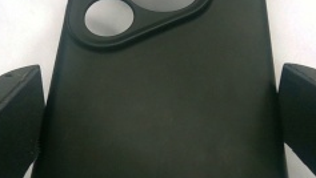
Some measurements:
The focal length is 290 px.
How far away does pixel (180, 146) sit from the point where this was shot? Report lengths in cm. Its depth is about 8.3 cm.
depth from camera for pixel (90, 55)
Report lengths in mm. About 92 mm from the camera.
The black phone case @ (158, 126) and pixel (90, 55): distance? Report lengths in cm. It's about 3.2 cm.
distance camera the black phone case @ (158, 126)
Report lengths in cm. 8.5 cm, roughly.
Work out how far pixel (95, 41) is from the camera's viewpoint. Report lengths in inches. Looks like 3.6 in.
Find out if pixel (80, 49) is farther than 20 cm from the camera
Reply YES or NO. NO
